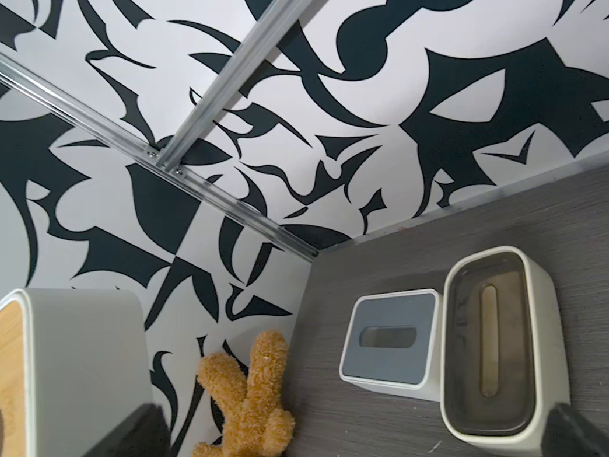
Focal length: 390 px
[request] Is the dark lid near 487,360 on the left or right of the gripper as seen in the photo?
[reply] right
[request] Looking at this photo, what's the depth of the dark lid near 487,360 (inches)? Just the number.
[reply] 17
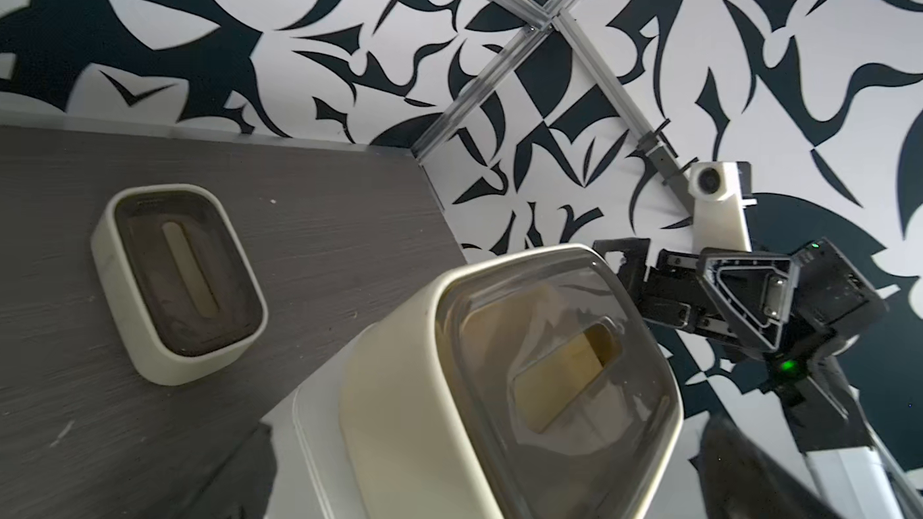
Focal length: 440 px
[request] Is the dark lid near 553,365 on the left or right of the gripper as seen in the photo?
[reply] right
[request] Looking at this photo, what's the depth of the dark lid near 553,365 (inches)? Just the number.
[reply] 8
